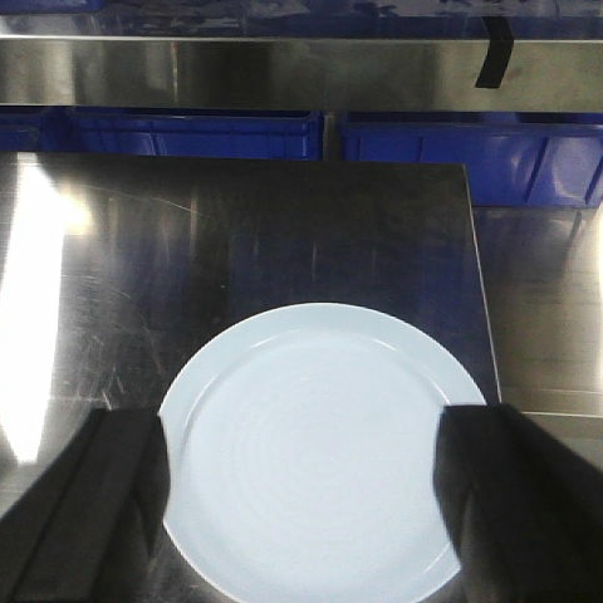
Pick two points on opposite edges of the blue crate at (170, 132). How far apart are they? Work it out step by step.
True size ≈ 38.1 cm
Edges: (73, 131), (319, 136)
Apparent size = sqrt((319 - 73)^2 + (136 - 131)^2) = 246 px
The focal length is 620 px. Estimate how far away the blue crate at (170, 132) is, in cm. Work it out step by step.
Depth = focal length * true size / apparent size = 620 * 38.1 / 246 = 96.0 cm
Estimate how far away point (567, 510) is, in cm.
8.1
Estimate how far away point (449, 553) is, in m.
0.299
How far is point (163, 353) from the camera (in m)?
0.395
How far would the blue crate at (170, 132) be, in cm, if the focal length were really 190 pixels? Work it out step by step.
Depth = focal length * true size / apparent size = 190 * 38.1 / 246 = 29.4 cm
